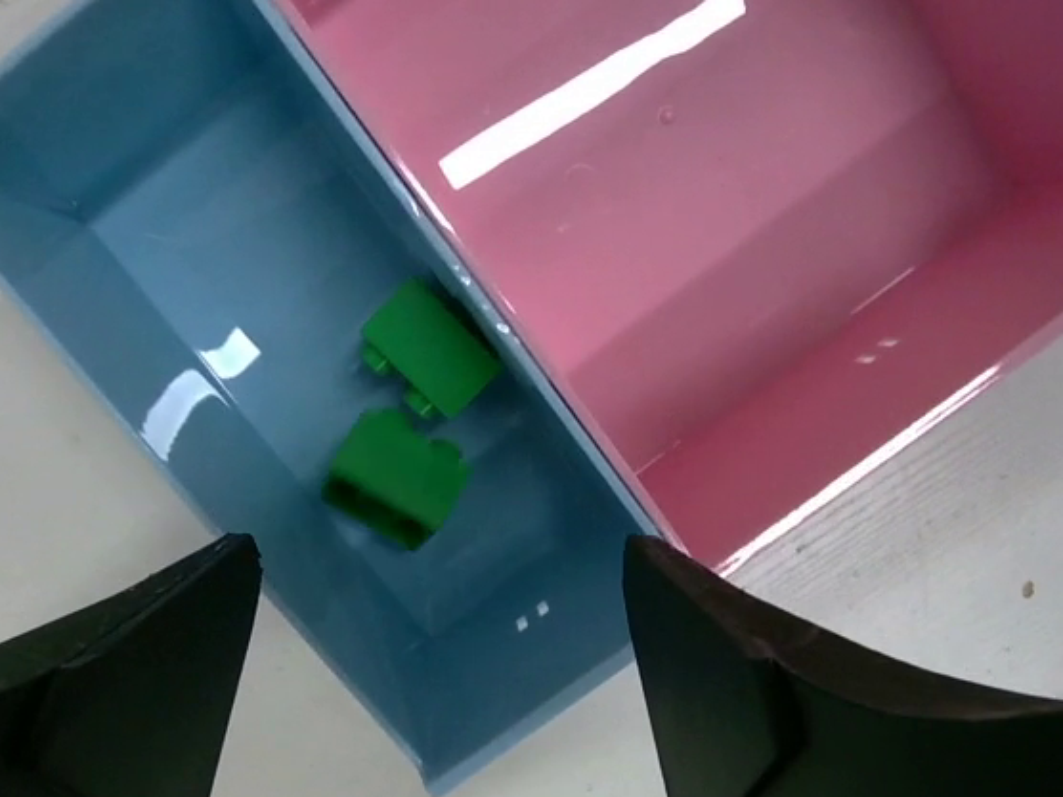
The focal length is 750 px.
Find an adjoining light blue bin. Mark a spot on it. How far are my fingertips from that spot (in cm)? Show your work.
Where the fingertips would meet: pixel (435, 551), depth ≈ 14.9 cm
Adjoining light blue bin: pixel (159, 176), depth ≈ 20.2 cm
Ahead = object depth - fingertip depth = 20.2 - 14.9 = 5.3 cm
Right of the fingertips ≈ -7.7 cm
Down from the fingertips ≈ -9.6 cm
Straight-line distance = √(ahead² + right² + down²) = √(5.3² + (-7.7)² + (-9.6)²) = 13.4 cm
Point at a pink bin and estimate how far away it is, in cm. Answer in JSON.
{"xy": [767, 224], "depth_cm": 21.4}
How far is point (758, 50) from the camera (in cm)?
20.4
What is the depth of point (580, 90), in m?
0.204
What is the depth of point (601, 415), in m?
0.222
